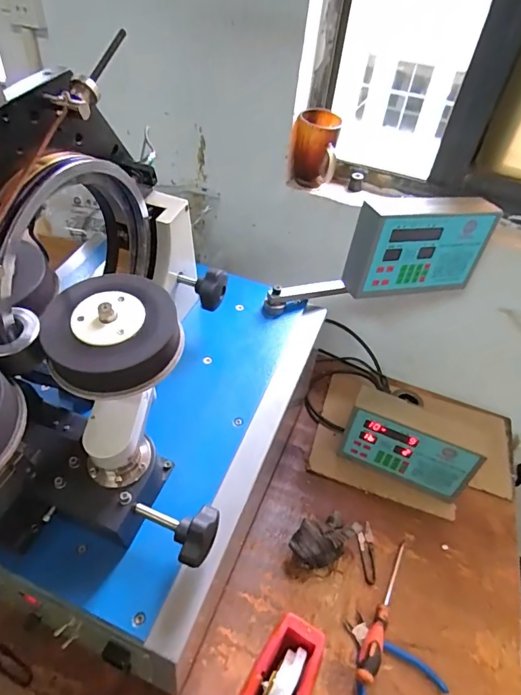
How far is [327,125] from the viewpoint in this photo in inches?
30.25

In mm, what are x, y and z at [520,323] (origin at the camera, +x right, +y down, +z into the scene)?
(498, -46, 832)

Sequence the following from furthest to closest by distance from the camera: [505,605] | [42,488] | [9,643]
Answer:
1. [505,605]
2. [9,643]
3. [42,488]

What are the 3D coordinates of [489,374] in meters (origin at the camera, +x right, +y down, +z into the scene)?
(0.483, 0.056, 0.915)

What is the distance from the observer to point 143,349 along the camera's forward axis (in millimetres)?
417

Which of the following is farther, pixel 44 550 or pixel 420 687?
pixel 420 687

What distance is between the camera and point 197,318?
0.720 m

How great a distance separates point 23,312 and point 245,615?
0.527 meters

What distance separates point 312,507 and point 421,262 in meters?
0.459

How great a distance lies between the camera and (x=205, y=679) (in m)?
0.588

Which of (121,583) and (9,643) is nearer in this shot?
(121,583)

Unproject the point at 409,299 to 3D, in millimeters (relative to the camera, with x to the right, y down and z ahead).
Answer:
(303, -98, 882)

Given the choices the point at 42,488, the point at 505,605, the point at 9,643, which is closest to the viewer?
the point at 42,488

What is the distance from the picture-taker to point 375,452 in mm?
804

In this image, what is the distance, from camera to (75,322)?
43.0cm

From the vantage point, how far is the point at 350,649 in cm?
62.2

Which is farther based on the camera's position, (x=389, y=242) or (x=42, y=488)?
(x=389, y=242)

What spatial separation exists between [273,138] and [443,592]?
82.2cm

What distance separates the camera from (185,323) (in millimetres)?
715

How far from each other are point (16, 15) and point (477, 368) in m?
1.113

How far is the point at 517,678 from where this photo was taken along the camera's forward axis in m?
0.612

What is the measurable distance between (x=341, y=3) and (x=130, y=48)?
1.409 feet

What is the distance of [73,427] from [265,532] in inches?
14.38
